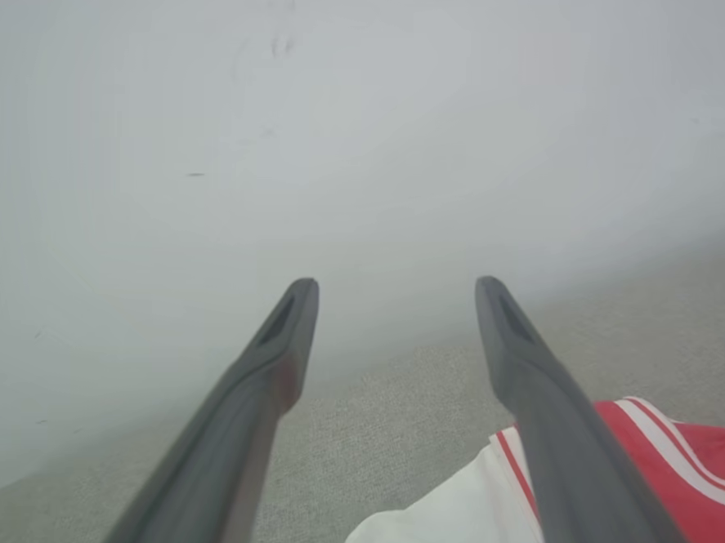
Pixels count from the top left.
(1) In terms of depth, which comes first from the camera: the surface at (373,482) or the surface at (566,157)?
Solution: The surface at (373,482)
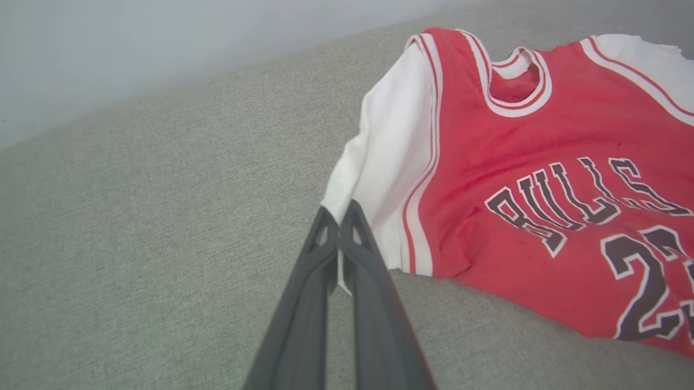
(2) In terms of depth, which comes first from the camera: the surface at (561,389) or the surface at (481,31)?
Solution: The surface at (561,389)
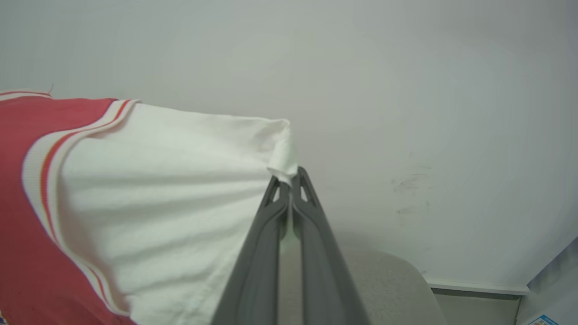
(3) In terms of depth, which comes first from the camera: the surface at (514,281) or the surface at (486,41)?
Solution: The surface at (486,41)
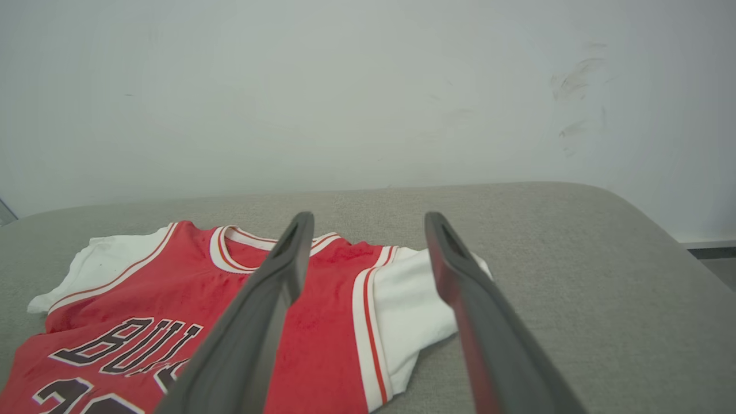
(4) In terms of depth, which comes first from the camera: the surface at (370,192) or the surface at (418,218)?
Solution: The surface at (418,218)
